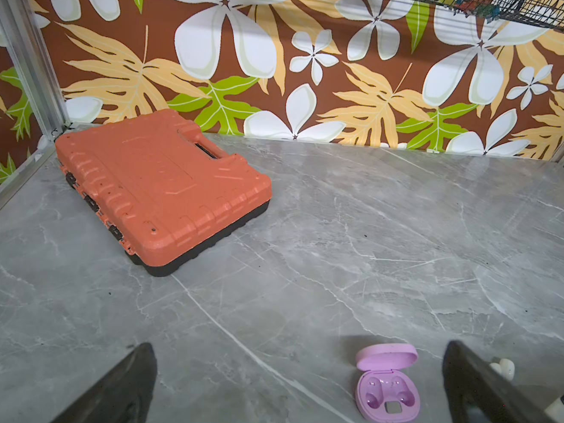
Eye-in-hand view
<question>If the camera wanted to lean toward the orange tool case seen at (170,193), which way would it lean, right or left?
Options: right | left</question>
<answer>left</answer>
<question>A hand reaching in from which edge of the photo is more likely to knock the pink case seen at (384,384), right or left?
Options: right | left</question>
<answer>right</answer>
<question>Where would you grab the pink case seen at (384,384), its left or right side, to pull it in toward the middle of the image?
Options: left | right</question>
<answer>left</answer>
